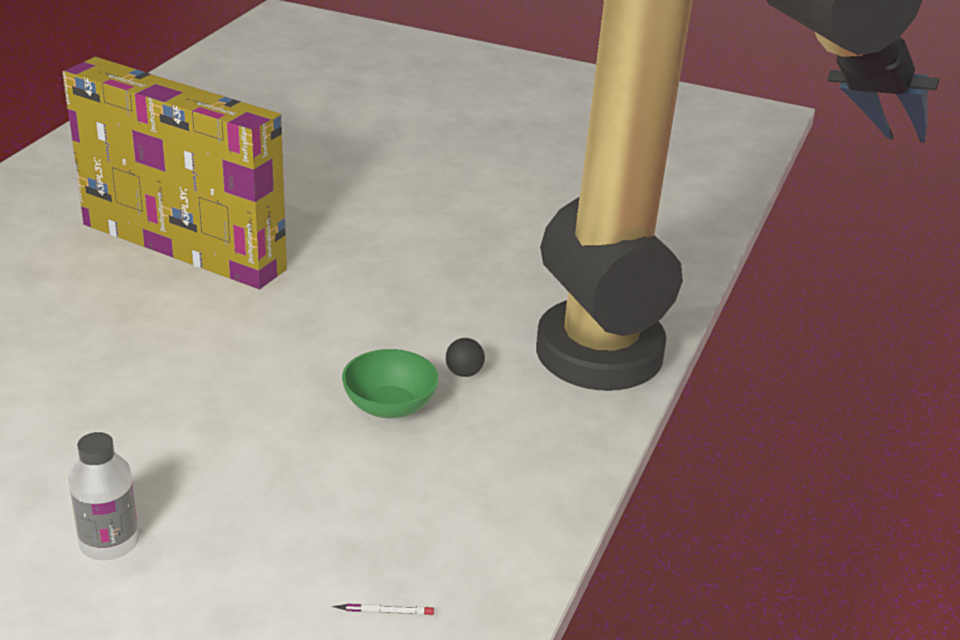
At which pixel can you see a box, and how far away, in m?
[179, 170], 1.533 m

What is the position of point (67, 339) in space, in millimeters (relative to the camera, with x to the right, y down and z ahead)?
(-453, 21, 1460)

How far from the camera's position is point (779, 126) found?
6.599 ft

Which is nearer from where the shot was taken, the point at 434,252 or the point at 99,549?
the point at 99,549

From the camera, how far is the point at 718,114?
2037mm

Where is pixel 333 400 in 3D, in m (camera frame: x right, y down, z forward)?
(-0.153, 0.084, 1.392)

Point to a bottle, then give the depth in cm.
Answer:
(102, 499), 114.3 cm

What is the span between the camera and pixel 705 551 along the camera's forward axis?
7.932 ft

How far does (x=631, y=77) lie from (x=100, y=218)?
0.729 m

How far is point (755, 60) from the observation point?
4378 millimetres

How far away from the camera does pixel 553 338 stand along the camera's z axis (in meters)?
1.445

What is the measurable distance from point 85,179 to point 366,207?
0.354 metres

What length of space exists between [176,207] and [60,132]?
1.354ft

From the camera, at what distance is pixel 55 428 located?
4.368 feet

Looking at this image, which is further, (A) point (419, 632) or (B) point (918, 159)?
(B) point (918, 159)

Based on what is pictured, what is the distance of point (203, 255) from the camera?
5.188ft

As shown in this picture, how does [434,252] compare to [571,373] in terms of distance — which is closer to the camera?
[571,373]

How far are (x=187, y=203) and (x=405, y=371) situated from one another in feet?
1.157

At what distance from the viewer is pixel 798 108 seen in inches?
81.50
